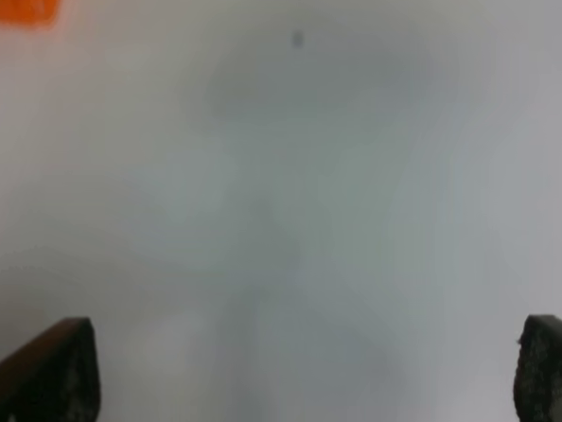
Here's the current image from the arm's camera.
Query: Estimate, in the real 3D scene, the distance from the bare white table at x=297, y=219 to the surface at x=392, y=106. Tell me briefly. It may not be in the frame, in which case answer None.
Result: Looks like 9.5 centimeters.
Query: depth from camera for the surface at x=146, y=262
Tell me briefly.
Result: It's roughly 34.4 centimeters from the lens.
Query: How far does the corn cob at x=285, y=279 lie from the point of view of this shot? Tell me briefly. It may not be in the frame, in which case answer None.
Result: None
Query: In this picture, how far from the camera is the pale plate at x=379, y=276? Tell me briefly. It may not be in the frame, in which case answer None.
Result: None
